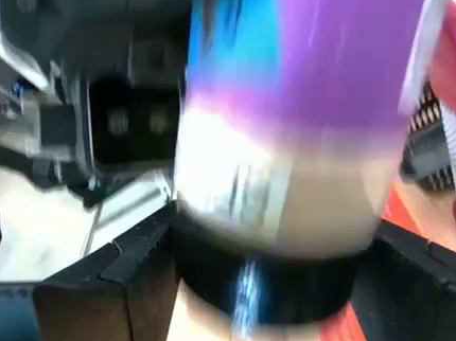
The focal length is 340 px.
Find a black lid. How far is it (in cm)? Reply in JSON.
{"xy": [269, 289], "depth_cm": 7.2}
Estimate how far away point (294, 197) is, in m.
0.066
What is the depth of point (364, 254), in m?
0.080
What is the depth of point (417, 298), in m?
0.064
